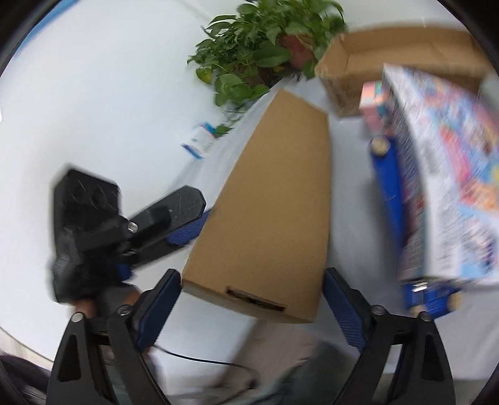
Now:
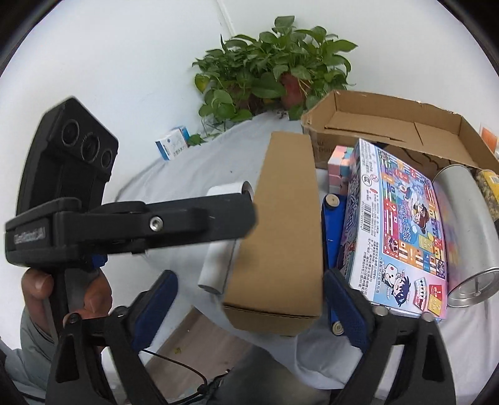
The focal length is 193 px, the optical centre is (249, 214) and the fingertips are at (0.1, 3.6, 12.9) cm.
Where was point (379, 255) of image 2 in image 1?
[457, 206]
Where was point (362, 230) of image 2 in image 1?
[428, 176]
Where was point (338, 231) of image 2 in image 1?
[396, 184]
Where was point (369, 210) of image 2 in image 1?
[428, 147]
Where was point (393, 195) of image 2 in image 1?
[447, 121]
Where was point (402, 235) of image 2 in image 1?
[473, 172]
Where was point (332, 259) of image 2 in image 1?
[397, 226]
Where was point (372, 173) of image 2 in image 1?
[414, 101]
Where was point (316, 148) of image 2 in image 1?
[342, 95]
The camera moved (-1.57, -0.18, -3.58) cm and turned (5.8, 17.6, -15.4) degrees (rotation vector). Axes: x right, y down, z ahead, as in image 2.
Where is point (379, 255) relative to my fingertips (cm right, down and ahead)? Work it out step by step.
In image 1: (457, 206)
Lens distortion: too large to triangulate
Depth by eye ≈ 11.0 cm
Right of the camera ≈ 9.1 cm
Down from the camera ≈ 2.8 cm
From the fingertips = (right, down, depth) - fingertips = (9.1, 2.8, 11.0) - (0.1, 3.6, 12.9) = (9.0, -0.8, -1.9) cm
Between the fingers? no
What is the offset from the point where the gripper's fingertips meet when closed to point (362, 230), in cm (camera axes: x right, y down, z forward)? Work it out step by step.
In image 1: (428, 176)
Lens distortion: too large to triangulate
Depth by eye ≈ 11.9 cm
Right of the camera ≈ 8.0 cm
Down from the camera ≈ 1.1 cm
From the fingertips = (right, down, depth) - fingertips = (8.0, 1.1, 11.9) - (0.1, 3.6, 12.9) = (7.9, -2.5, -1.0) cm
Between the fingers? no
